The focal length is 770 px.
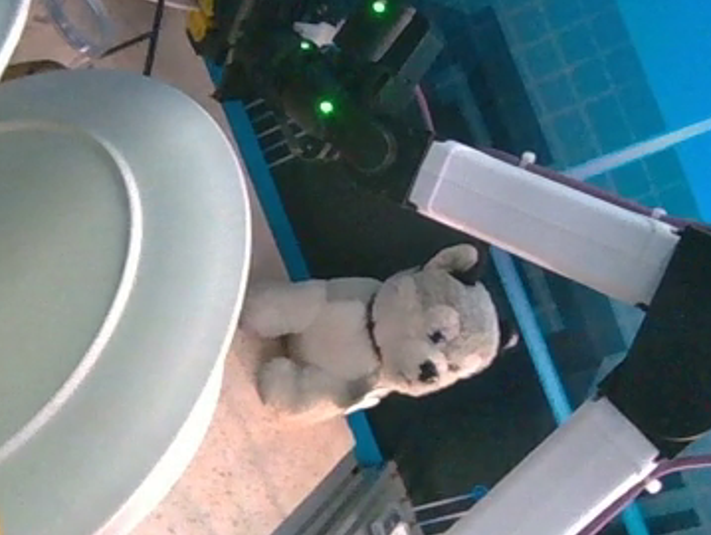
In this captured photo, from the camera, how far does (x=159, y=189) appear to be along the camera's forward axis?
0.304 meters

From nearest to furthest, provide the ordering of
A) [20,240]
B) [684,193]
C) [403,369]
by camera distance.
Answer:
[20,240], [403,369], [684,193]

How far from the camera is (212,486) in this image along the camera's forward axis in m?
0.608

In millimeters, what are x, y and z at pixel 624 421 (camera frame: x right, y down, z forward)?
(165, 94, 474)

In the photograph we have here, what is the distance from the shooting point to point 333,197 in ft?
2.844

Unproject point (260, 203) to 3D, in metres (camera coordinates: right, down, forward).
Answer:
(-0.104, -0.071, 0.847)

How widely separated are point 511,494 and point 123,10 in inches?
20.15

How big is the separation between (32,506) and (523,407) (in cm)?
64.7

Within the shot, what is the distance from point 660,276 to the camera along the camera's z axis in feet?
1.559

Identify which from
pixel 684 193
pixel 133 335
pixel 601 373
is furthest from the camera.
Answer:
pixel 601 373

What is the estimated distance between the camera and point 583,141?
763mm

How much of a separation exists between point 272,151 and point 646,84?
1.339 feet

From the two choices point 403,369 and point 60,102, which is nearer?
point 60,102

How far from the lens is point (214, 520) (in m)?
0.597

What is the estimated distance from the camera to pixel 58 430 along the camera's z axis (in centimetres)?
26.2

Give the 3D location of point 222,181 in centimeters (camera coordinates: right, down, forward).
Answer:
(-5.2, -3.4, 30.5)

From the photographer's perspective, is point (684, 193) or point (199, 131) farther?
point (684, 193)

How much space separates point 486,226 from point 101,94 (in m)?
0.283

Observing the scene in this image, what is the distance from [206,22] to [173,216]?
1.265 ft

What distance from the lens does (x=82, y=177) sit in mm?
315

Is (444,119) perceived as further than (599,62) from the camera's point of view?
Yes

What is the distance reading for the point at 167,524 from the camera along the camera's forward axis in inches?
21.72

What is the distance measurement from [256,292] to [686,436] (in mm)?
403
